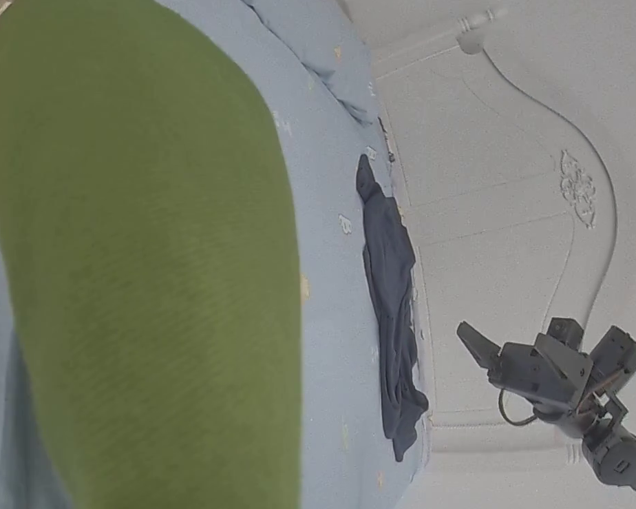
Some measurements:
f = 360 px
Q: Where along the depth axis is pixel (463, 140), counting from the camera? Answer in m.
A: 1.165 meters.
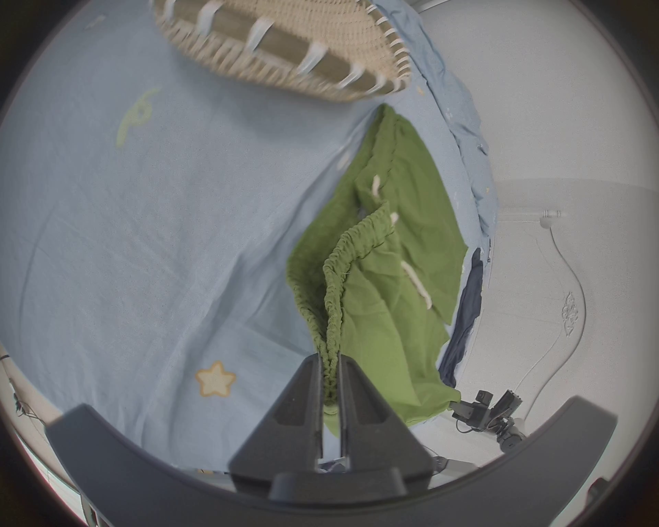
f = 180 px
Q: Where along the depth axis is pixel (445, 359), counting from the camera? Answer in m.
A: 0.491 meters.
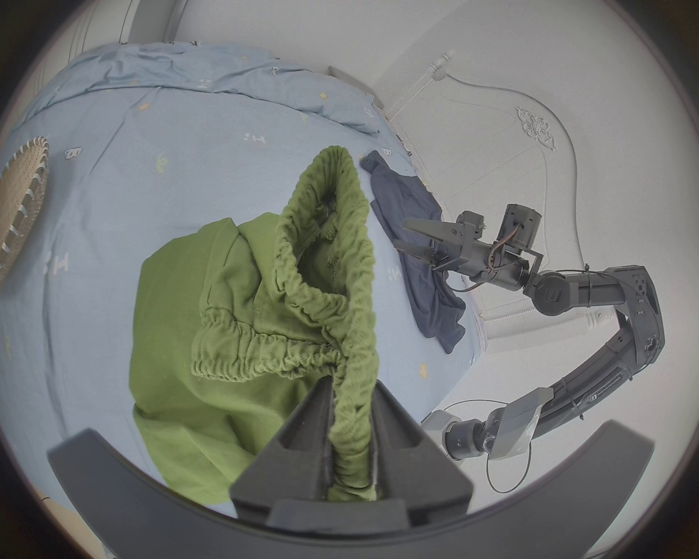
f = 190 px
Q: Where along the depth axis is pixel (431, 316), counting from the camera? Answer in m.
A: 0.447 meters.
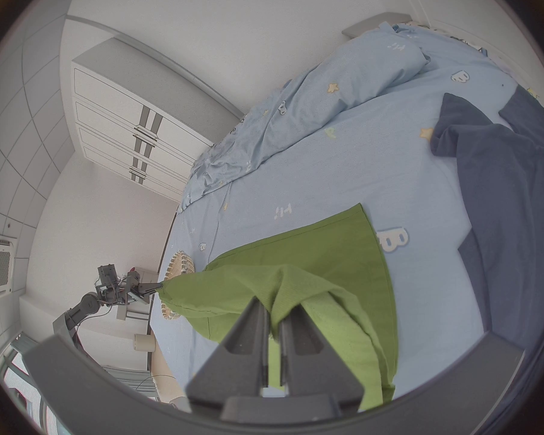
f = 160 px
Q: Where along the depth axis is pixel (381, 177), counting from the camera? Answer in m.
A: 0.229 meters.
